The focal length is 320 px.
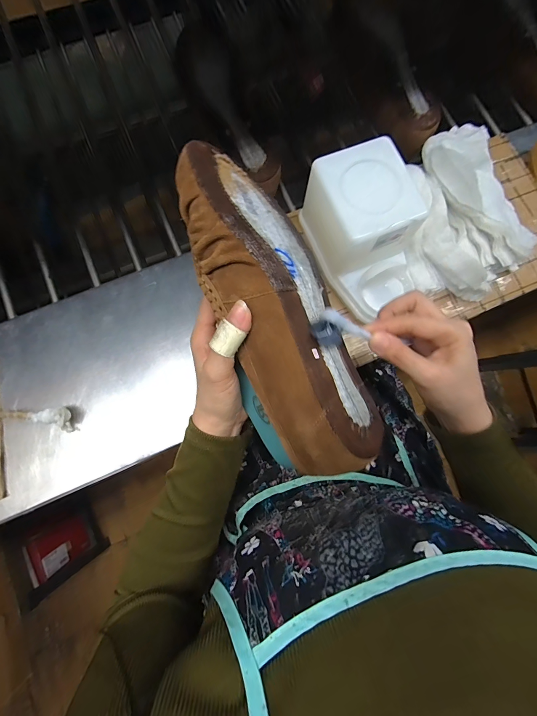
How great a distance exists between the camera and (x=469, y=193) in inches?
15.52

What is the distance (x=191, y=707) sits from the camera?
5.59 inches

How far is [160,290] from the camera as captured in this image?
426mm

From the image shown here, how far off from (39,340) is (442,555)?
0.48 metres

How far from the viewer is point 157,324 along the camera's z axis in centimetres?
41.6

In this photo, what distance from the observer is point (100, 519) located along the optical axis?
107.4 cm

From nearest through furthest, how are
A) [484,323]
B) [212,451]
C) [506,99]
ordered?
[212,451], [506,99], [484,323]

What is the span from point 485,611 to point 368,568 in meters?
0.06

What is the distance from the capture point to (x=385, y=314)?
0.28m

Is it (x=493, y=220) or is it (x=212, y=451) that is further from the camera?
(x=493, y=220)

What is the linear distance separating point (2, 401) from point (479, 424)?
52.3 centimetres

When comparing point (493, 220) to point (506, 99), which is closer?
point (493, 220)

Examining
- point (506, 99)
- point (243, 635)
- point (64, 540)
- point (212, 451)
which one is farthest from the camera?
point (64, 540)

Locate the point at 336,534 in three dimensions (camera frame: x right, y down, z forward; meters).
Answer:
(0.045, 0.115, 0.207)

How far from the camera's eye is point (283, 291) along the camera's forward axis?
0.756ft

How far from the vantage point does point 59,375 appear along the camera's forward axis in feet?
1.32

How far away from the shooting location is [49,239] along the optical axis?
722mm

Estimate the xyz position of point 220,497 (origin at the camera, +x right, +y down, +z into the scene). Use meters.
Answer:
(-0.044, 0.129, 0.294)

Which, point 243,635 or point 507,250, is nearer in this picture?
point 243,635

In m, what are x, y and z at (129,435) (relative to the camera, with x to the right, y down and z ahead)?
(-0.170, 0.095, 0.389)

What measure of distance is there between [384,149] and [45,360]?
47.9 cm

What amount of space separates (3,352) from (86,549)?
0.88 m

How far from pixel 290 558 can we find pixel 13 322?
0.44 meters
